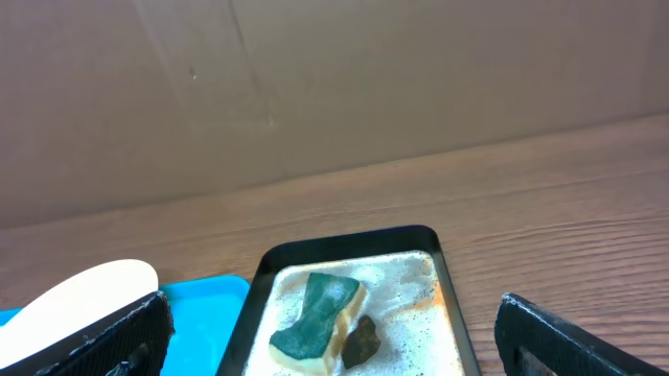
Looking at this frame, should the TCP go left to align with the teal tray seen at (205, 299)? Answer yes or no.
Yes.
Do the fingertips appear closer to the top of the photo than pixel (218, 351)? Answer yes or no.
Yes.
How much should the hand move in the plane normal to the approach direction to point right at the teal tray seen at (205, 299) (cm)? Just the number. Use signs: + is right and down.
[-14.6, 20.8]
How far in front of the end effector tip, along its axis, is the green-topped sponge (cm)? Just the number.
11.8
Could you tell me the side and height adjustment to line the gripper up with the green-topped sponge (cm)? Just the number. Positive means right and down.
[-2.1, 15.3]
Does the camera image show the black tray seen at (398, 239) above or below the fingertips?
Above.
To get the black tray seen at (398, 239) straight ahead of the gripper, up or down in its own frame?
down
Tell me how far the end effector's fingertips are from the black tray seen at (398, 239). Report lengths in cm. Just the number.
28.1
